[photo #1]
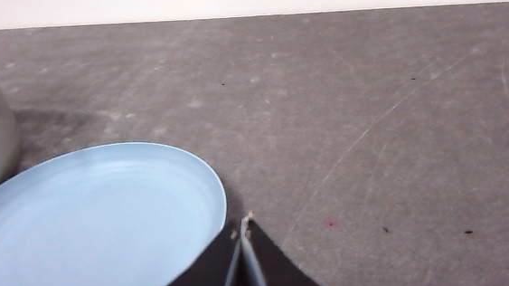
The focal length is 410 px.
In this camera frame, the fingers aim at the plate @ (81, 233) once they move down.
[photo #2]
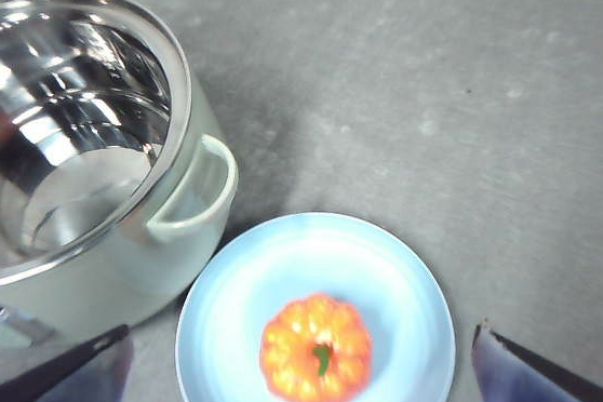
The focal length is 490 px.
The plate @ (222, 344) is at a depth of 37.4 centimeters.
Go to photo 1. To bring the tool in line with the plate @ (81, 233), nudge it left.
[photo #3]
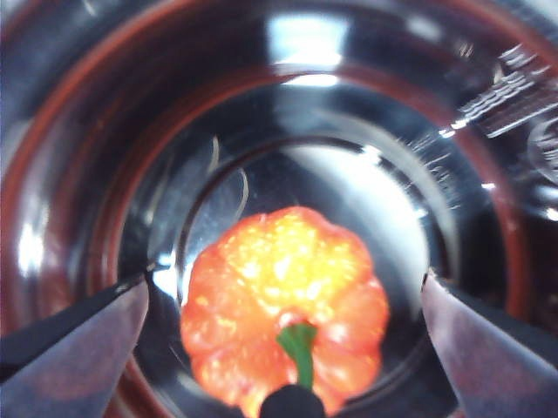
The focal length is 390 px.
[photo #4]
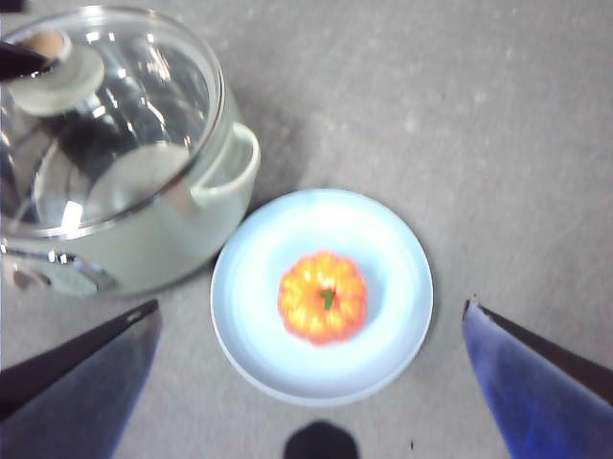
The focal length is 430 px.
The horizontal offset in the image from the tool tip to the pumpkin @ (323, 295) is 0.8 centimeters to the right.
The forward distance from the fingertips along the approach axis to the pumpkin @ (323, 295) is 18.9 centimeters.
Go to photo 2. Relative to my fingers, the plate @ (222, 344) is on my left.
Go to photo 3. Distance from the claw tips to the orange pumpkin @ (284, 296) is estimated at 0.4 centimeters.
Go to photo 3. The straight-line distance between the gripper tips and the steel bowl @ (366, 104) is 10.3 centimeters.
